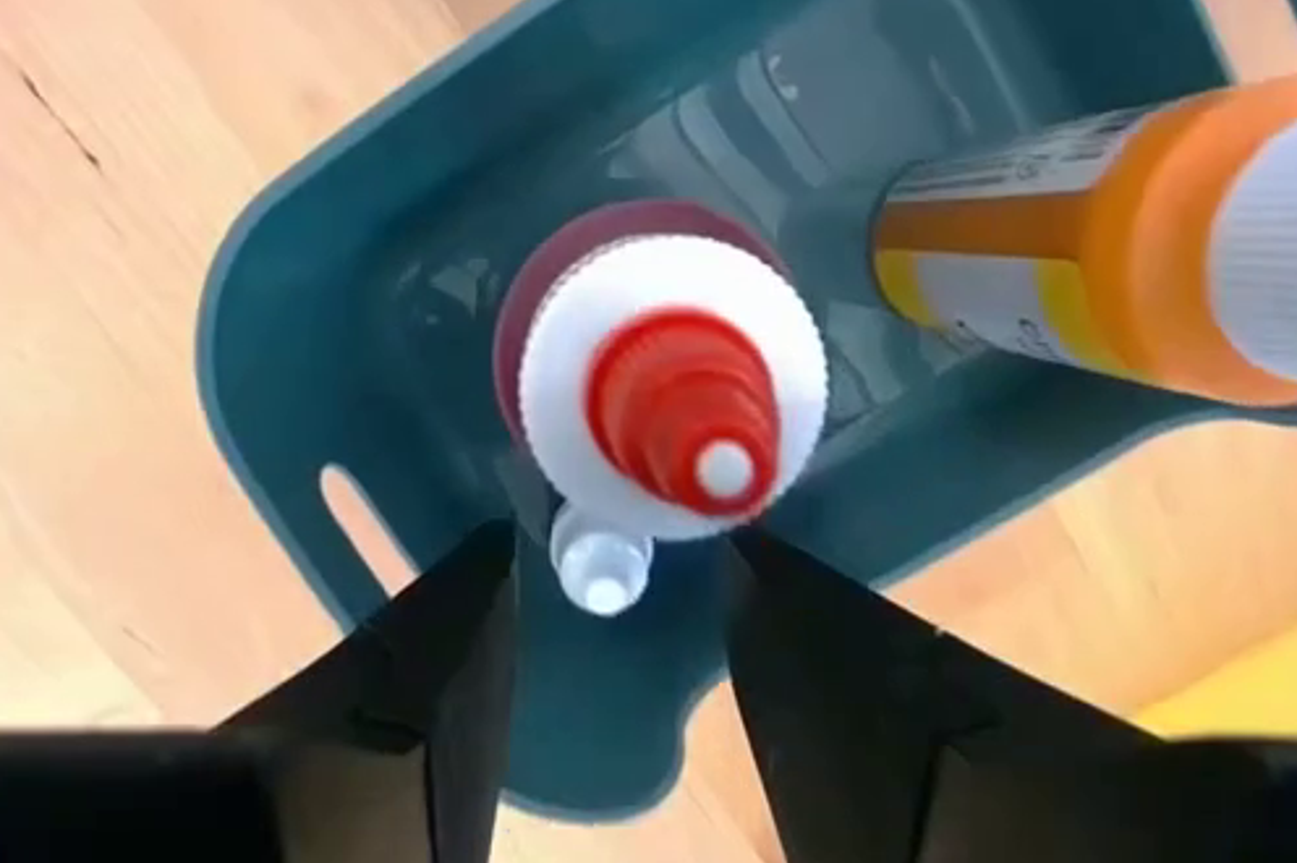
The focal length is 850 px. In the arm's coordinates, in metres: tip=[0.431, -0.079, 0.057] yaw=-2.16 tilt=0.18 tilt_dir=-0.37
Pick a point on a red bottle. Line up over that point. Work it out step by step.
Red bottle: at (670, 380)
Where the gripper would land: (614, 446)
Error right in the picture ≈ 0.001 m
Error up in the picture ≈ 0.029 m
Picture right, in the arm's axes = (cos(yaw), sin(yaw)) = (cos(-2.16), sin(-2.16)) = (-0.556, -0.831)
Picture up, in the arm's axes = (-sin(yaw), cos(yaw)) = (0.831, -0.556)
Move = error right × picture right + error up × picture up = 0.001 × (-0.556, -0.831) + 0.029 × (0.831, -0.556) = (0.024, -0.017) m
Target = tip + move = (0.431, -0.079) + (0.024, -0.017) = (0.455, -0.096) m
Distance to move = √(0.024² + (-0.017)²) = 0.029 m
Lined up already (within 0.02 m)? 0.029 ≥ 0.02, so no
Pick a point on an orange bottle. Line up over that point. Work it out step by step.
Orange bottle: at (1130, 239)
Where the gripper would land: (614, 446)
Error right in the picture ≈ 0.053 m
Error up in the picture ≈ 0.041 m
Picture right, in the arm's axes = (cos(yaw), sin(yaw)) = (cos(-2.16), sin(-2.16)) = (-0.556, -0.831)
Picture up, in the arm's axes = (-sin(yaw), cos(yaw)) = (0.831, -0.556)
Move = error right × picture right + error up × picture up = 0.053 × (-0.556, -0.831) + 0.041 × (0.831, -0.556) = (0.005, -0.067) m
Target = tip + move = (0.431, -0.079) + (0.005, -0.067) = (0.436, -0.146) m
Distance to move = √(0.005² + (-0.067)²) = 0.067 m
Lined up already (within 0.02 m)? 0.067 ≥ 0.02, so no
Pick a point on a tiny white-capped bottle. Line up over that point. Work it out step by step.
Tiny white-capped bottle: at (600, 571)
Where the gripper would land: (614, 446)
Error right in the picture ≈ -0.003 m
Error up in the picture ≈ -0.010 m
Picture right, in the arm's axes = (cos(yaw), sin(yaw)) = (cos(-2.16), sin(-2.16)) = (-0.556, -0.831)
Picture up, in the arm's axes = (-sin(yaw), cos(yaw)) = (0.831, -0.556)
Move = error right × picture right + error up × picture up = -0.003 × (-0.556, -0.831) + (-0.010) × (0.831, -0.556) = (-0.007, 0.008) m
Target = tip + move = (0.431, -0.079) + (-0.007, 0.008) = (0.424, -0.071) m
Distance to move = √((-0.007)² + 0.008²) = 0.011 m
Lined up already (within 0.02 m)? 0.011 < 0.02, so yes
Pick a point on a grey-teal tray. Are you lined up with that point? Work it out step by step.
Grey-teal tray: at (343, 291)
Where the gripper would land: (614, 446)
Error right in the picture ≈ -0.048 m
Error up in the picture ≈ 0.033 m
Picture right, in the arm's axes = (cos(yaw), sin(yaw)) = (cos(-2.16), sin(-2.16)) = (-0.556, -0.831)
Picture up, in the arm's axes = (-sin(yaw), cos(yaw)) = (0.831, -0.556)
Move = error right × picture right + error up × picture up = -0.048 × (-0.556, -0.831) + 0.033 × (0.831, -0.556) = (0.054, 0.022) m
Target = tip + move = (0.431, -0.079) + (0.054, 0.022) = (0.485, -0.057) m
Distance to move = √(0.054² + 0.022²) = 0.058 m
Lined up (within 0.02 m)? 0.058 ≥ 0.02, so no
